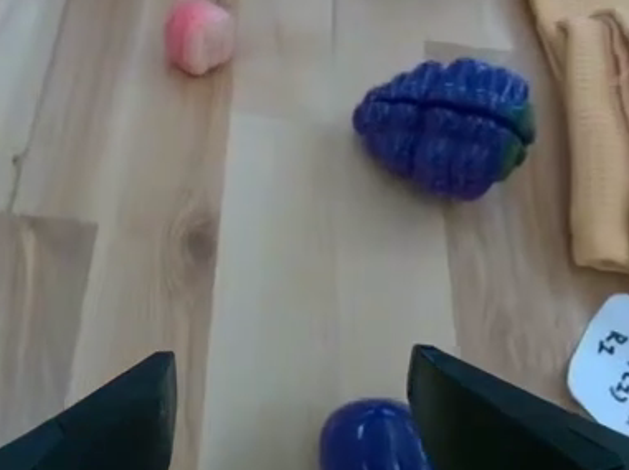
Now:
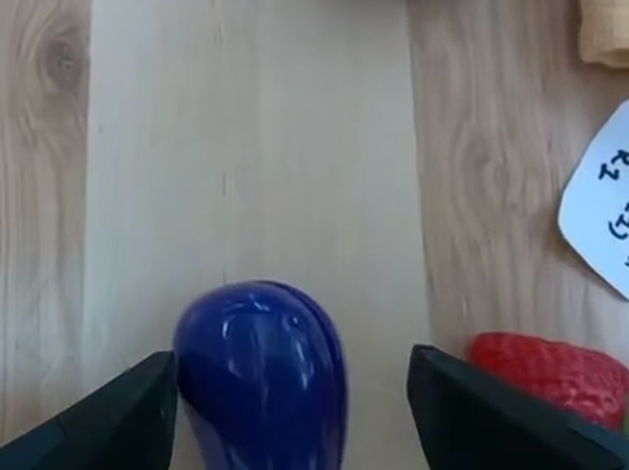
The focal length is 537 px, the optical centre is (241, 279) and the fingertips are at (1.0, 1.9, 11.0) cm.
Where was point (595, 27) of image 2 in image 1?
[583, 241]
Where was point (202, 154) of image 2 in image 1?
[296, 313]
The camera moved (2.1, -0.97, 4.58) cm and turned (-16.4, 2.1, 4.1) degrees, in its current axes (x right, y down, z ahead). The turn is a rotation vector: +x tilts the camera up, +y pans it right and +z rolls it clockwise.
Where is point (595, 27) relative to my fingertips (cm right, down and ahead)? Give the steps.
In image 1: (583, 241)
Lens distortion: small, but the shift is too small to rely on once the turn is undone
Depth by eye ~ 14.1 cm
Right of the camera = (x - centre x) * depth / focal length = (595 - 241) * 14.1 / 537 = 9.3 cm
Down from the camera = (y - centre y) * depth / focal length = (27 - 279) * 14.1 / 537 = -6.6 cm
Offset = (right, down, depth) - fingertips = (9.3, -6.6, 14.1) - (1.0, 1.9, 11.0) = (8.3, -8.5, 3.1) cm
Would closing now pinch that exact spot? no
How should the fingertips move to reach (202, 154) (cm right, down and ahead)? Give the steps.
In image 1: (296, 313)
Lens distortion: small
With the camera's turn undone = (296, 313) rotated by (16.4, -2.1, -4.1) degrees = (274, 154)
Shift in x = 274 - 202 = 72 px
Pixels from centre = 274 - 241 = 33 px
Depth = (focal length * move right - pixels from centre * move ahead) / shift = (537 * 2.1 - 33 * 4.58) / 72 = (1127.7 - 151.14) / 72 = 976.56 / 72 = 13.6 cm
Right of the camera = (x - centre x) * depth / focal length = (202 - 241) * 13.6 / 537 = -1.0 cm
Down from the camera = (y - centre y) * depth / focal length = (154 - 279) * 13.6 / 537 = -3.2 cm
Offset = (right, down, depth) - fingertips = (-1.0, -3.2, 13.6) - (1.0, 1.9, 11.0) = (-2.0, -5.1, 2.6) cm
Would closing now pinch that exact spot? no
